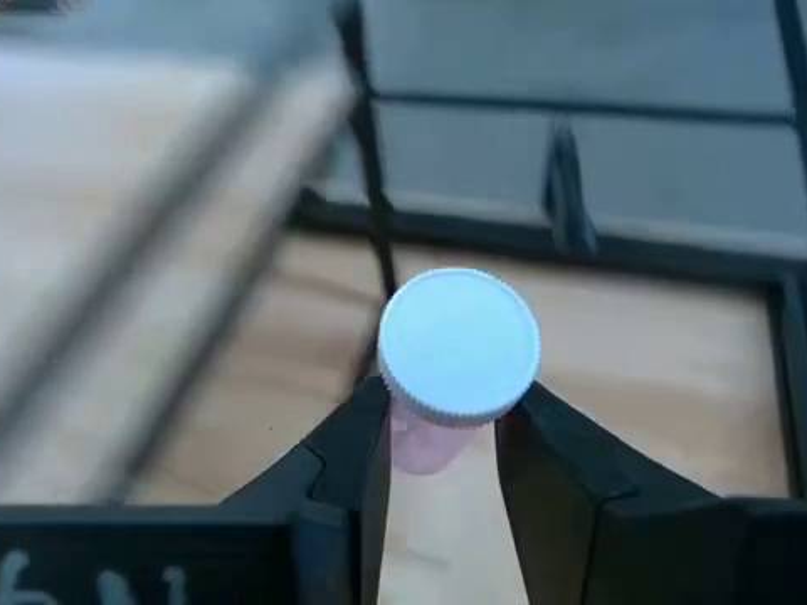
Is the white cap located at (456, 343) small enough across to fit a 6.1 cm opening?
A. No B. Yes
B. Yes
